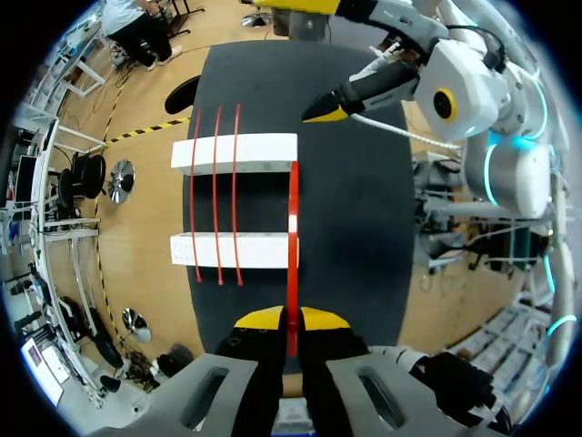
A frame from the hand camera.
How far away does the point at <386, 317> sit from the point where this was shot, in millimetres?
About 541 millimetres.
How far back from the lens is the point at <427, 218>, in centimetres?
About 111.5 centimetres.
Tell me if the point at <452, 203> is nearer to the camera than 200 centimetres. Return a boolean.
True
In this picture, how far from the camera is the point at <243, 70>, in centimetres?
About 44.8 centimetres.
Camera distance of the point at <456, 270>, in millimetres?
About 1488 millimetres.
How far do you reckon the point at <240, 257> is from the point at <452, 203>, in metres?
About 1.369 metres.
